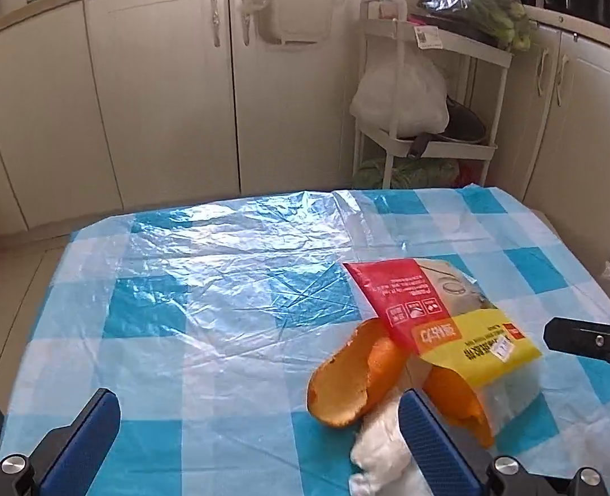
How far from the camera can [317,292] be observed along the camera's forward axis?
229 mm

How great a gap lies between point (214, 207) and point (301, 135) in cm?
71.5

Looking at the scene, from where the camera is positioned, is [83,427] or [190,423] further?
[190,423]

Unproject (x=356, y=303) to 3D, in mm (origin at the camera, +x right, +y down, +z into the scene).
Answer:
(34, 35, 223)

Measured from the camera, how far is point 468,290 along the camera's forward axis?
0.205 meters

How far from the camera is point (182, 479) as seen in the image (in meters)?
0.123

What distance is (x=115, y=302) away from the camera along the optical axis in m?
0.205

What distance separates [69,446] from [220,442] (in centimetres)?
9.2

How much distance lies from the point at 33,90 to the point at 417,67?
0.969 metres

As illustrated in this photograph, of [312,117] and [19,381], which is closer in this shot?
[19,381]

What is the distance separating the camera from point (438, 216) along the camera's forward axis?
0.315 metres

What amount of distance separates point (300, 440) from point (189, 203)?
0.971 meters

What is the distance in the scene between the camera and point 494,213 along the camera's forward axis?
334mm

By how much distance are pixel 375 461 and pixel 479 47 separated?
0.857m

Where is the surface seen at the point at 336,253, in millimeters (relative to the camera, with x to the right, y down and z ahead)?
(24, 4, 262)

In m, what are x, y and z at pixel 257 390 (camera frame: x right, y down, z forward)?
(-0.023, 0.073, 0.167)

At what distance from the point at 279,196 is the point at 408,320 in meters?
0.179

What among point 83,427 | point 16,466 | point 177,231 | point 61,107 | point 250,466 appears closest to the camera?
point 16,466

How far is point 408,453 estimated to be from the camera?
0.131 m

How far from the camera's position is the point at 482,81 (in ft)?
2.809

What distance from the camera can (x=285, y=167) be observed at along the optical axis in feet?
3.329

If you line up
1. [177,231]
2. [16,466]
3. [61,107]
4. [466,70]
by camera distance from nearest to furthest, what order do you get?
[16,466]
[177,231]
[61,107]
[466,70]

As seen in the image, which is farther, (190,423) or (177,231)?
(177,231)
